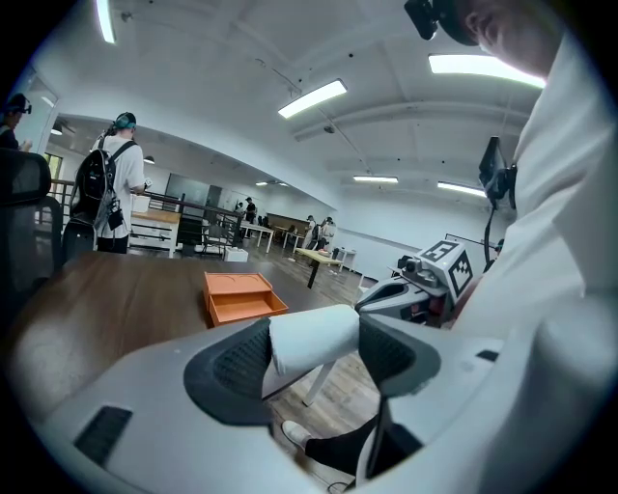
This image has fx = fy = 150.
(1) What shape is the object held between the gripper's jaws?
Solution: It is roughly cylindrical.
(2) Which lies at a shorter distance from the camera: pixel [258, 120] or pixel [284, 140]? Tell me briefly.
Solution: Between pixel [258, 120] and pixel [284, 140], the lens is nearest to pixel [258, 120].
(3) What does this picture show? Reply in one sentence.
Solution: A wide-angle view from a gripper holding a white roll beside a dark wooden table with an orange container on it, in a large bright room where several people are standing.
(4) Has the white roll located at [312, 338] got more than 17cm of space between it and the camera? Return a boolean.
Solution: False
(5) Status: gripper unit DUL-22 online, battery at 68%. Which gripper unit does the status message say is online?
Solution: Unit DUL-22
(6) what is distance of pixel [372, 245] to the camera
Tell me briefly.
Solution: The camera sees pixel [372, 245] at a depth of 511cm.
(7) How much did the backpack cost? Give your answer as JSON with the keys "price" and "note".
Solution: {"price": null, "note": "The photo can't show what the backpack cost."}
